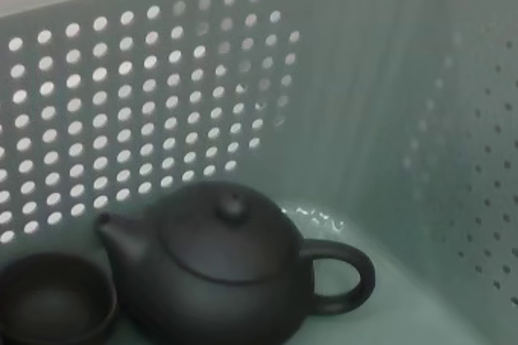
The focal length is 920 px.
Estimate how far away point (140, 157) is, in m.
0.362
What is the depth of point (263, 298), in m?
0.348
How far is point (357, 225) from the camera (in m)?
0.442
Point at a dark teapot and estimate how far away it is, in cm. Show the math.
Position in the image: (211, 271)
Edge pixels: (124, 305), (313, 240)
Span in pixels = √((313 − 124)² + (305 − 240)²) = 200 px
True span ≈ 8.0 cm
Depth = focal length × true span / span in pixels = 920 × 8.0 / 200 = 36.8 cm
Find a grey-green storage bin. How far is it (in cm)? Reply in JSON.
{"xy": [454, 99], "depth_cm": 36.7}
